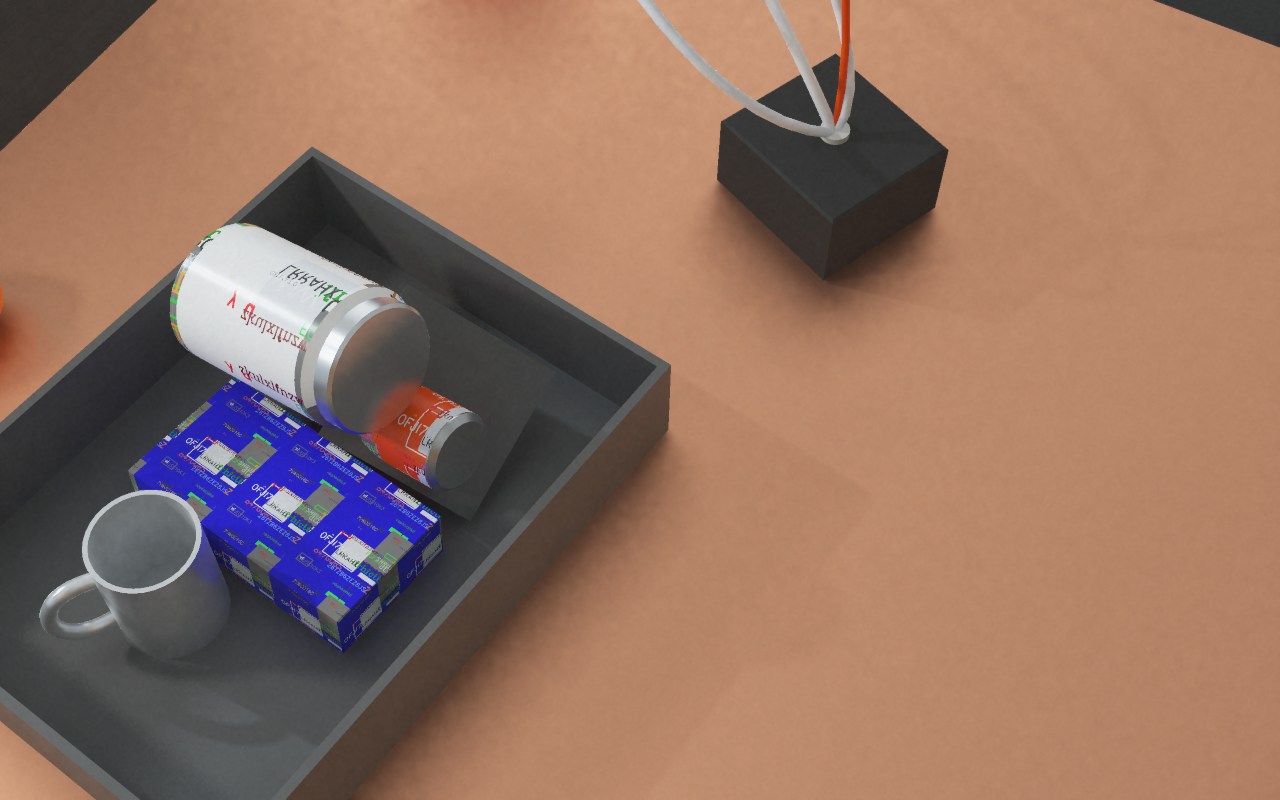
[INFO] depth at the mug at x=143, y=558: 103.5 centimetres
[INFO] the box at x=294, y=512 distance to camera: 102.7 centimetres
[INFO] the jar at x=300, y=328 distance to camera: 97.0 centimetres
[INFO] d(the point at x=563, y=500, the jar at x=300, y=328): 18.5 centimetres
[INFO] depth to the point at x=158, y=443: 105.3 centimetres
